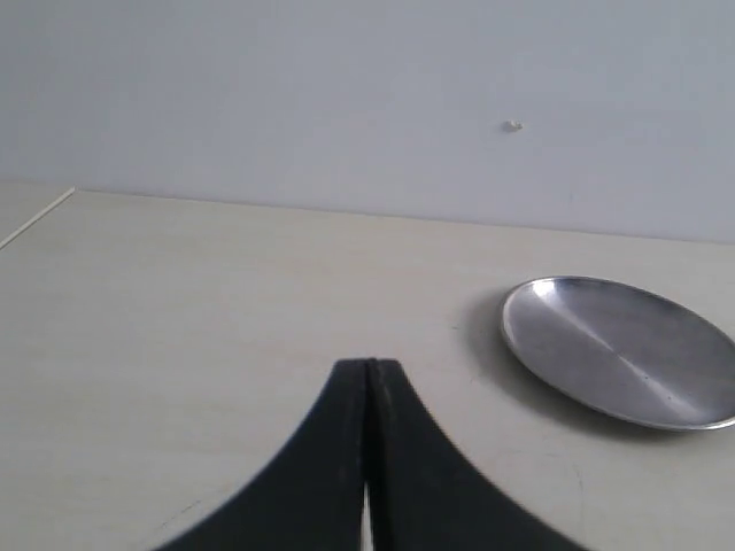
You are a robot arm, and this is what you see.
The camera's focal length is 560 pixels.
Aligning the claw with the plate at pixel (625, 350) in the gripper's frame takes 22.1 centimeters right and 18.1 centimeters down.
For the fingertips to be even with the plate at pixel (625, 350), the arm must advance 32.7 centimeters.
